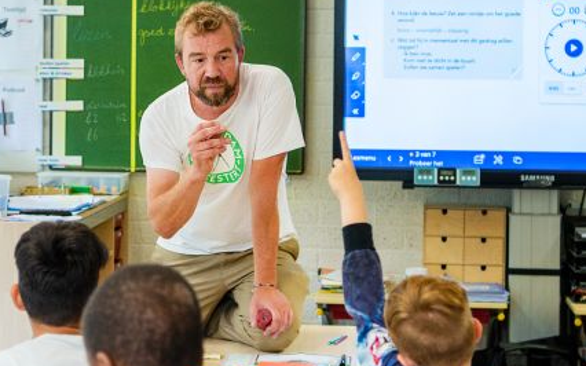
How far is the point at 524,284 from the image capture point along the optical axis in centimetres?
521

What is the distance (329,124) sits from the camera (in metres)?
5.56

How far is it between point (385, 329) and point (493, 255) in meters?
2.40

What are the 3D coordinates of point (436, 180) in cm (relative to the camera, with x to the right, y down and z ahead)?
(58, -1, 522)

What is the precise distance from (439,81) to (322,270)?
911 mm

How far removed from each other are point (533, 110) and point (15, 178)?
2240 millimetres

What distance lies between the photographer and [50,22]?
5.63m

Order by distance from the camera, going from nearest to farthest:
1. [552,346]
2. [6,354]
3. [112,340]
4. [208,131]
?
[112,340] → [6,354] → [208,131] → [552,346]

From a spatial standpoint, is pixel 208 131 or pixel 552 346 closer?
pixel 208 131

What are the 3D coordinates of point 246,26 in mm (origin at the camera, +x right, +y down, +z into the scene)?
(-197, -667, 5556)

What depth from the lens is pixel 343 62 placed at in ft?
17.2

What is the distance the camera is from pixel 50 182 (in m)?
5.55

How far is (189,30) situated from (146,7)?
5.66 ft

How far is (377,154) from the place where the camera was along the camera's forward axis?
526 cm

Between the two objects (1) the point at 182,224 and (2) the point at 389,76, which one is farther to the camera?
(2) the point at 389,76

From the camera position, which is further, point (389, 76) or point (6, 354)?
point (389, 76)

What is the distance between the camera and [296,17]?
5.54m

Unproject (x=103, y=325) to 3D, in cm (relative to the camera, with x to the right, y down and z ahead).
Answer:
(-27, 20, 182)

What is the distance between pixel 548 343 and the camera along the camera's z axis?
16.6ft

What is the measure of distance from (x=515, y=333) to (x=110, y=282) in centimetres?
356

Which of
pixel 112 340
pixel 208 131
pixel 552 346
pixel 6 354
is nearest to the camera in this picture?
pixel 112 340

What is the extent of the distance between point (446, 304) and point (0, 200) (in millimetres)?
2409

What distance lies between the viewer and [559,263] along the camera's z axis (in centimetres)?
522
